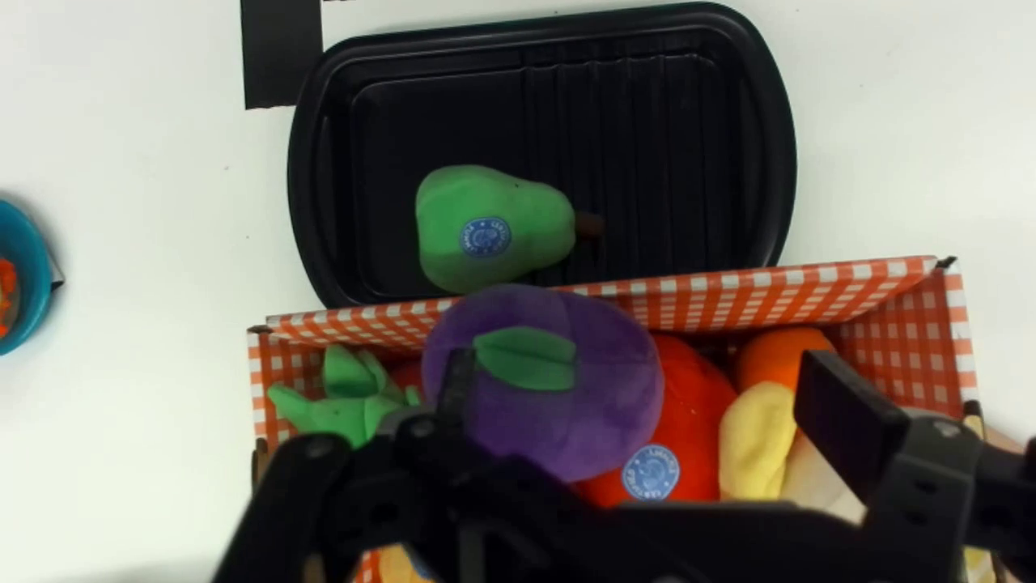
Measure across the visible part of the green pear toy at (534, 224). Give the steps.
True size ~ 9.6 cm
Edge pixels: (416, 233), (601, 219)
Size in the image = sqrt((601 - 416)**2 + (233 - 219)**2) = 186 px
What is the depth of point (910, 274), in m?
0.198
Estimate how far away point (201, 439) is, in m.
0.357
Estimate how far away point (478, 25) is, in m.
0.306
